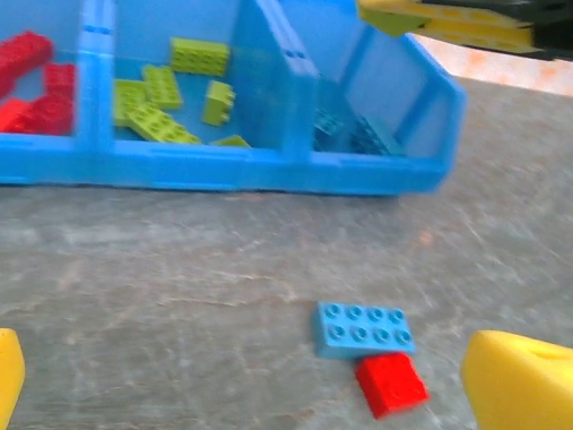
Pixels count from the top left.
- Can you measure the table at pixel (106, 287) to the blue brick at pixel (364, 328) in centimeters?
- 17.4 cm
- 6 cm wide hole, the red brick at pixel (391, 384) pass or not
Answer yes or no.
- yes
